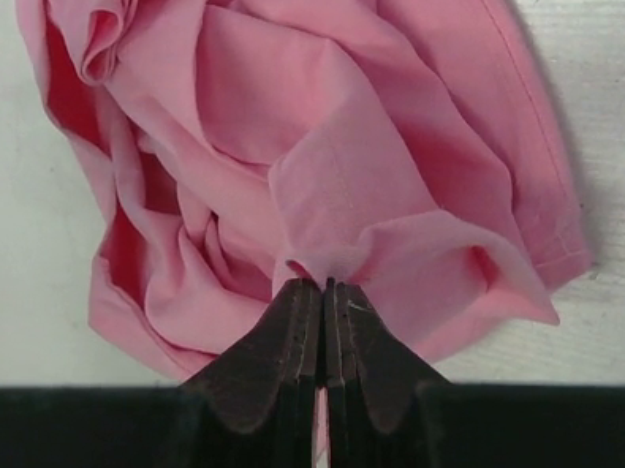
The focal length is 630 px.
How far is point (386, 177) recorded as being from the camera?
207 mm

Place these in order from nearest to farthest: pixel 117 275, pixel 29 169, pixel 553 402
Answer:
1. pixel 553 402
2. pixel 117 275
3. pixel 29 169

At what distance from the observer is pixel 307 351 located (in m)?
0.095

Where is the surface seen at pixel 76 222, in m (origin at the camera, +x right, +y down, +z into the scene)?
(-0.173, -0.009, 0.461)

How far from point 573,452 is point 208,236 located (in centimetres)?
28.4

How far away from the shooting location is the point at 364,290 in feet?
0.514

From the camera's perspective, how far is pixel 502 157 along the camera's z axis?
0.237 metres

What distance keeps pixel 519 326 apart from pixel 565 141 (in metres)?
0.080

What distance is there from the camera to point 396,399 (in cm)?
7.6

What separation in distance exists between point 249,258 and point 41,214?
0.272m

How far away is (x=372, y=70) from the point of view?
0.245 meters

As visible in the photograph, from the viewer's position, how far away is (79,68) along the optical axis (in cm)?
28.9

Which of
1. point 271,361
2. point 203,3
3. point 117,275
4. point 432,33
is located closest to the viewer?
point 271,361

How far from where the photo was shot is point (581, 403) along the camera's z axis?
3.2cm

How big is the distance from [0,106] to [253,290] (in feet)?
1.029

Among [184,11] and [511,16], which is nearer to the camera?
[511,16]

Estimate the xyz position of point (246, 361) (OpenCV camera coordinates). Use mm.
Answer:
(-9, 18, 91)

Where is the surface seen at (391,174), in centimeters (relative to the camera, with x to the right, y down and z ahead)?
(2.7, -2.0, 20.8)

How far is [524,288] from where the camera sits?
214mm

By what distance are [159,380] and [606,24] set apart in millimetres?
365

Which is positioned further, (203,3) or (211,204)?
(211,204)

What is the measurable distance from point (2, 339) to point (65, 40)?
16.31 inches
